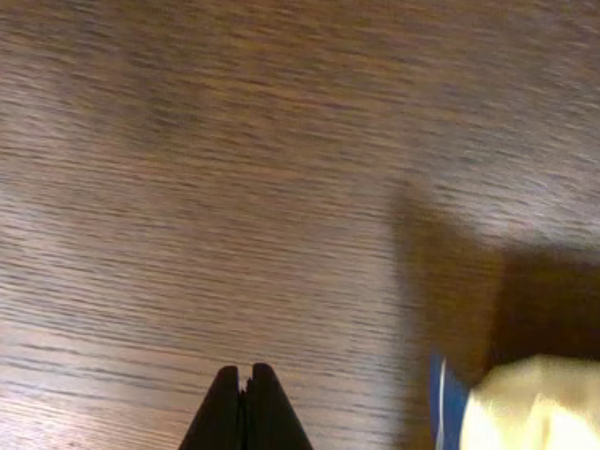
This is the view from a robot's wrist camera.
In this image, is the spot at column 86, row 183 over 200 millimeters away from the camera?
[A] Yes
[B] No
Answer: B
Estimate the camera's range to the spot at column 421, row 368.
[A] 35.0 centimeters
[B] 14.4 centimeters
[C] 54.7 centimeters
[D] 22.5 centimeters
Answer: B
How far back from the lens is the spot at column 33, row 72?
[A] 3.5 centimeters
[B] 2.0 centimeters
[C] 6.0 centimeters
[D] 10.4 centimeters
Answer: D
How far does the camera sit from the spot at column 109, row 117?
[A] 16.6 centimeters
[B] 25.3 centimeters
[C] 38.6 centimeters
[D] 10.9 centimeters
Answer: D
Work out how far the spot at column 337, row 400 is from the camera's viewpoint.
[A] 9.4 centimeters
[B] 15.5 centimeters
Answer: B
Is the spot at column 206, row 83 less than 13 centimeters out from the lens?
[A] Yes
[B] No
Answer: A
